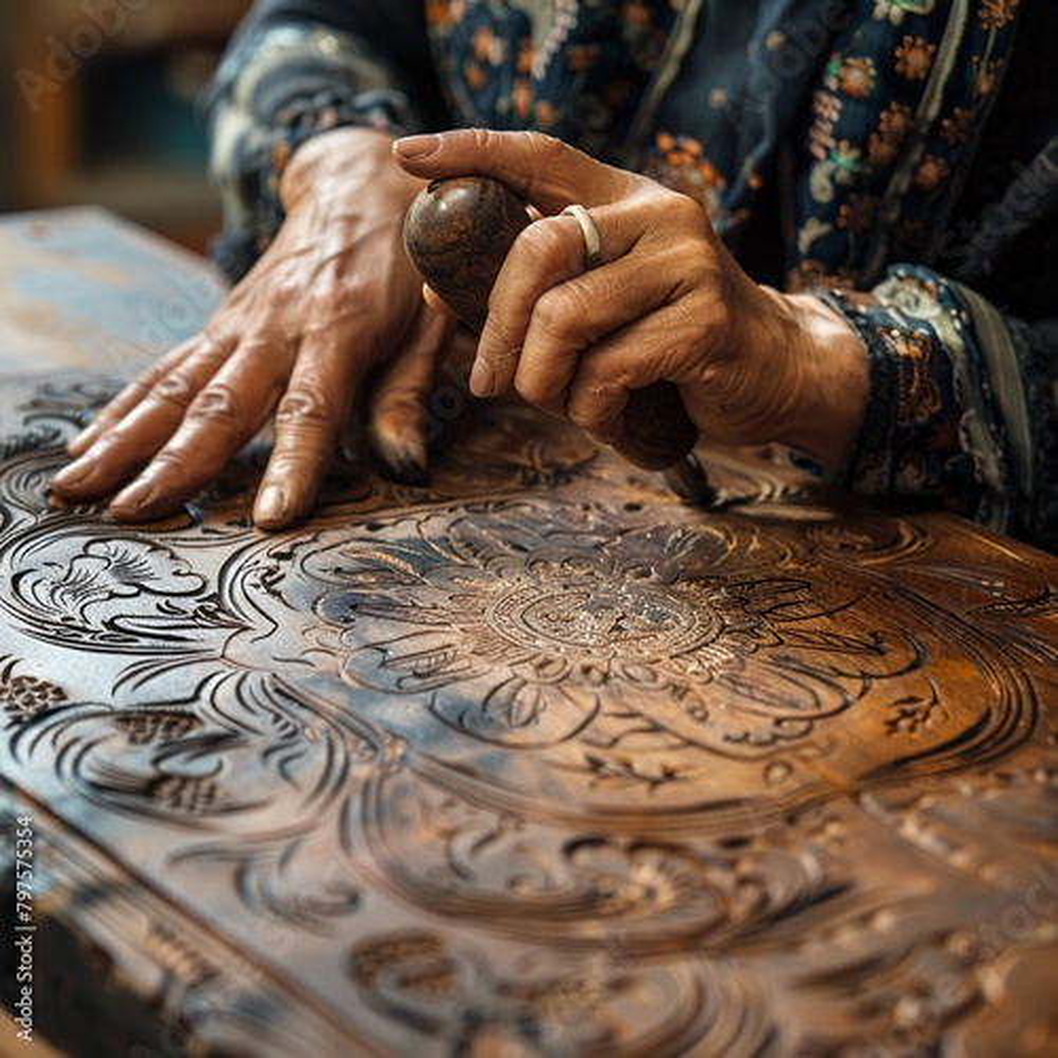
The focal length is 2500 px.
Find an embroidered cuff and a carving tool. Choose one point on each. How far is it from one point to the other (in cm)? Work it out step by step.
Embroidered cuff: pixel (927, 400), depth ≈ 80.6 cm
Carving tool: pixel (468, 274), depth ≈ 73.3 cm
Difference in the image plane ≈ 15.0 cm
Depth difference = 80.6 − 73.3 = 7.3 cm
Distance = √(difference in the image plane² + depth difference²) = √(15.0² + 7.3²) = 16.7 cm
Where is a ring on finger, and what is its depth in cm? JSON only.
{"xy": [589, 235], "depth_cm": 73.2}
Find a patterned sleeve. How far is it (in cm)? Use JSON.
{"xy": [284, 117], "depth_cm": 97.3}
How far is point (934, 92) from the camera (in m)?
0.830
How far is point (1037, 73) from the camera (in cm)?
83.7
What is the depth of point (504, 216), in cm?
72.9
